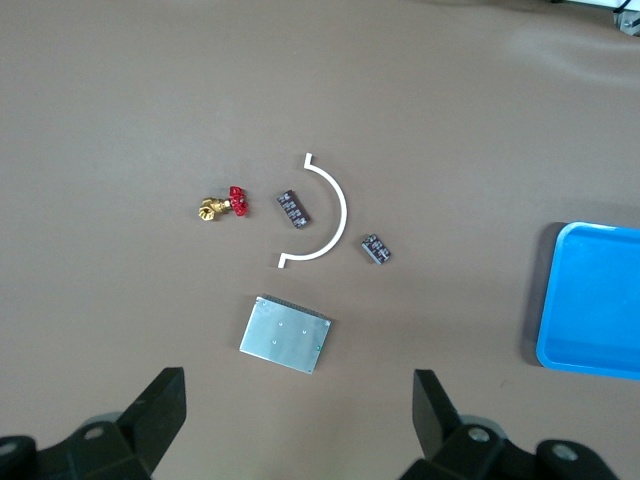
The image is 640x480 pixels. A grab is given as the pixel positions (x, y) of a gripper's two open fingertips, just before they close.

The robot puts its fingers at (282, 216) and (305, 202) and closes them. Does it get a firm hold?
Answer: Yes

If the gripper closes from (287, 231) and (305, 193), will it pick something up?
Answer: Yes

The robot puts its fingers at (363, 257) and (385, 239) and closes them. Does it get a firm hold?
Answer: Yes

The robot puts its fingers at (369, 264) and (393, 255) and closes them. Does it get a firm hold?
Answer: Yes

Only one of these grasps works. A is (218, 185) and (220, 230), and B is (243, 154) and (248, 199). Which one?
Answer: A

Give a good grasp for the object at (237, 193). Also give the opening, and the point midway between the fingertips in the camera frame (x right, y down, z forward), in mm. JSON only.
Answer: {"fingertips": [[208, 193], [246, 220]], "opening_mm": 78, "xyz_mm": [-162, -63, 657]}

